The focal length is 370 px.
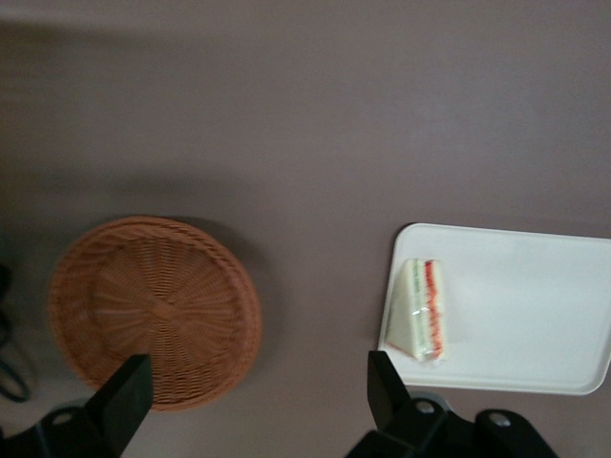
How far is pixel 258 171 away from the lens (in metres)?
0.514

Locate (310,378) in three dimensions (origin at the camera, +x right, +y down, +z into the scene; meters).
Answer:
(0.004, 0.234, 0.598)

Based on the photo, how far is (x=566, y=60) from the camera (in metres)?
0.486

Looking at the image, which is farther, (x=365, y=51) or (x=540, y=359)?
(x=540, y=359)

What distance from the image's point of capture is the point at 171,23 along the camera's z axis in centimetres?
46.6

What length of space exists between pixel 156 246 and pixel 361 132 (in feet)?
1.076

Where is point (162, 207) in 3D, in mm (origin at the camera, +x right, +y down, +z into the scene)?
(-206, -37, 523)

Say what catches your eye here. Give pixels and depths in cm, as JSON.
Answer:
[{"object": "sandwich", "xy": [419, 311], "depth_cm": 53.2}, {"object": "cream tray", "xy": [534, 315], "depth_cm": 57.5}, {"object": "reddish-brown wicker basket", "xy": [154, 311], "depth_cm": 54.9}]

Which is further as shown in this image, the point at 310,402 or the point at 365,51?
the point at 310,402

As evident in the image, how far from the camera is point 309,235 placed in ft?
1.767

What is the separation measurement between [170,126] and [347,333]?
39.9 centimetres

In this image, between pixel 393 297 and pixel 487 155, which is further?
pixel 393 297

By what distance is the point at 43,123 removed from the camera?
1.616 ft

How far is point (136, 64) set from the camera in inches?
18.78

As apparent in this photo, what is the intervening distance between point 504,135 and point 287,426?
56.4 centimetres

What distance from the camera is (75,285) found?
517 millimetres

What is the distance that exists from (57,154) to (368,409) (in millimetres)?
610

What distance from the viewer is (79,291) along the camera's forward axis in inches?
20.62
